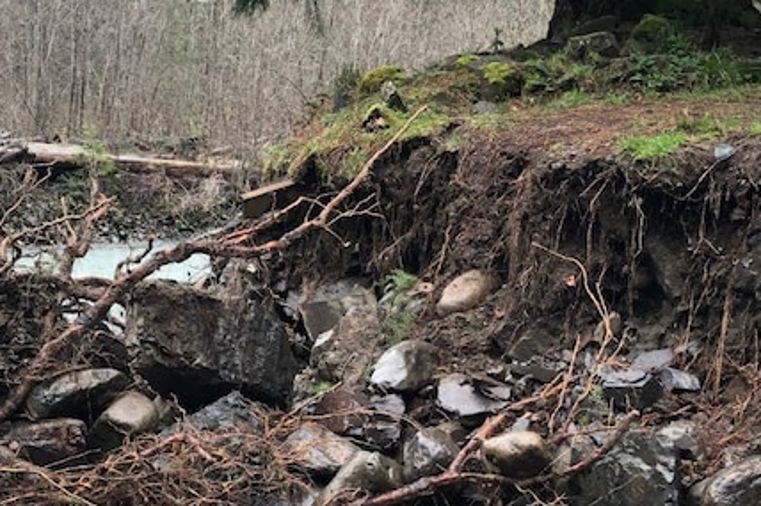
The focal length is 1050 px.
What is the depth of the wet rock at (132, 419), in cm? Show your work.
Edges: (94, 429), (170, 405)
Actual size ~ 31.7 cm
Size in pixels = sqrt((170 - 94)**2 + (429 - 405)**2) = 80 px
Depth = focal length * actual size / size in pixels = 1050 * 31.7 / 80 = 416.1 cm
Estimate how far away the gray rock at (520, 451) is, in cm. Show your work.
Edges: (480, 453), (552, 453)
Actual size ~ 25.5 cm
Size in pixels = 552 - 480 = 72 px
Depth = focal length * actual size / size in pixels = 1050 * 25.5 / 72 = 371.9 cm
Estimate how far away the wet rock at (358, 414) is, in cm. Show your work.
Edges: (311, 404), (404, 428)
Actual size ~ 39.0 cm
Size in pixels = sqrt((404 - 311)**2 + (428 - 404)**2) = 96 px
Depth = focal length * actual size / size in pixels = 1050 * 39.0 / 96 = 426.6 cm
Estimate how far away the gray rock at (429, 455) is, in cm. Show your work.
Edges: (401, 450), (459, 450)
Actual size ~ 21.7 cm
Size in pixels = 459 - 401 = 58 px
Depth = focal length * actual size / size in pixels = 1050 * 21.7 / 58 = 392.8 cm
